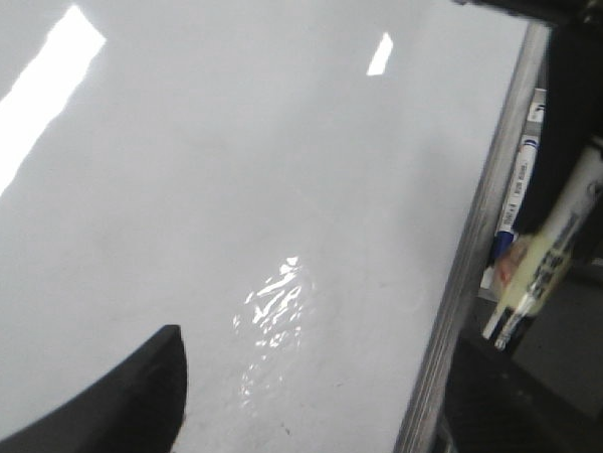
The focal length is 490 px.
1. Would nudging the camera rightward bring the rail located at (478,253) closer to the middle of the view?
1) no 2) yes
2
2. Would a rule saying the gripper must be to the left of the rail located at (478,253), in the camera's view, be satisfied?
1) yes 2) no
1
